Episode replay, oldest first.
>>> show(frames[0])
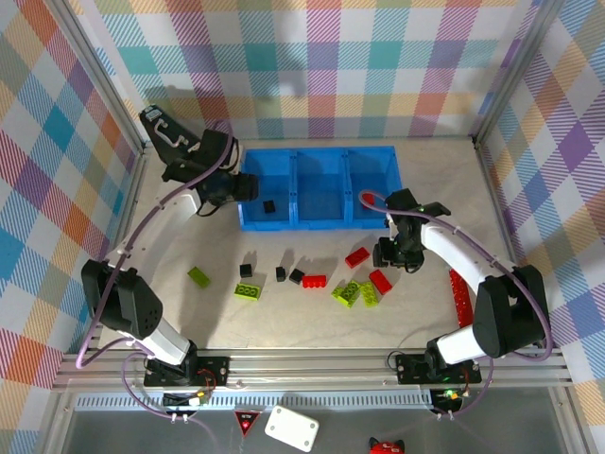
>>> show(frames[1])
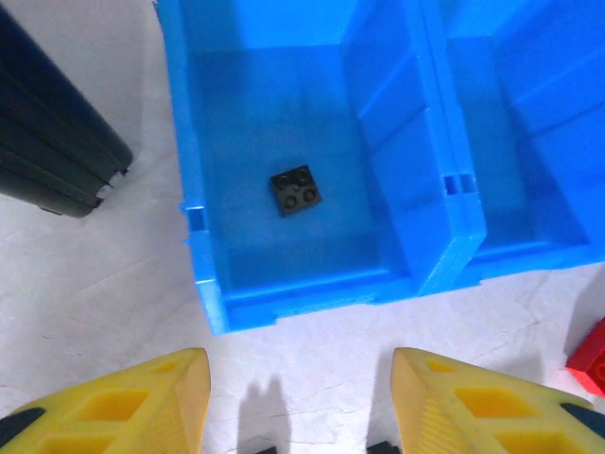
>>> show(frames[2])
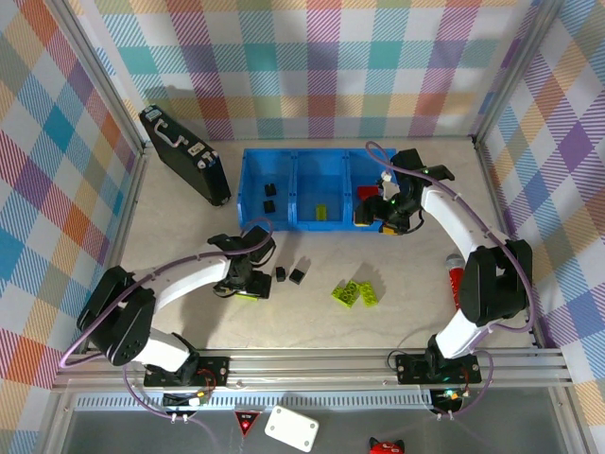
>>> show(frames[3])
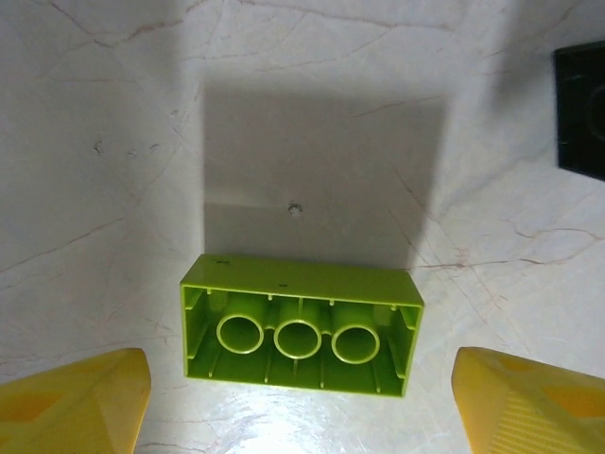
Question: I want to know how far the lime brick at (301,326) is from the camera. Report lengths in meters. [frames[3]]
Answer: 0.110 meters

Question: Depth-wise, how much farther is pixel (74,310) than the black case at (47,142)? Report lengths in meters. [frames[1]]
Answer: 0.099 meters

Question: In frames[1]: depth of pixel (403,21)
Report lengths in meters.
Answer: 0.225 meters

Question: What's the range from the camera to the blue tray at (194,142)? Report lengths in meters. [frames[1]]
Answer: 0.191 meters

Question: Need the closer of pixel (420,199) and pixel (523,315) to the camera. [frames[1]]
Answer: Pixel (420,199)

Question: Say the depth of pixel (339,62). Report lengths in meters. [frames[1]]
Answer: 0.327 meters

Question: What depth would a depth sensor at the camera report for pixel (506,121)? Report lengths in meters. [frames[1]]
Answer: 0.347 meters

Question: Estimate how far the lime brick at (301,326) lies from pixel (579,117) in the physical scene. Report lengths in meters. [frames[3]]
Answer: 0.091 meters

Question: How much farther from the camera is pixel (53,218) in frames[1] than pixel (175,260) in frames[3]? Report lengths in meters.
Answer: 0.158 meters

